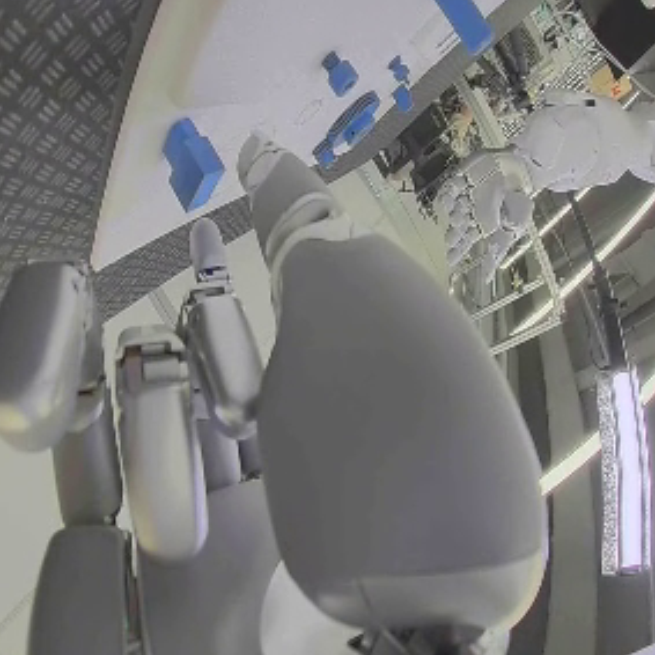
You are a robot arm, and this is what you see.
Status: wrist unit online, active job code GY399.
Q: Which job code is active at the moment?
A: GY399
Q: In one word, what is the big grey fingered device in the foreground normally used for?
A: Grasping
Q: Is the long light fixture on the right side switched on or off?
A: Switched on
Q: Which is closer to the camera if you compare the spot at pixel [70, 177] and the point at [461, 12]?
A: The spot at pixel [70, 177].
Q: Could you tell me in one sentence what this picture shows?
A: A grey robotic hand reaches toward a pale surface with several blue parts on it, with another robot hand and a cluttered workspace in the background.
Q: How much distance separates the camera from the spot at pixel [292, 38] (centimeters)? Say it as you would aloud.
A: Nine centimetres.
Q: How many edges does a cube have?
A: Twelve edges
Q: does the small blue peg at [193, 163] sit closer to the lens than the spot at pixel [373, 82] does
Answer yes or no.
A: Yes.
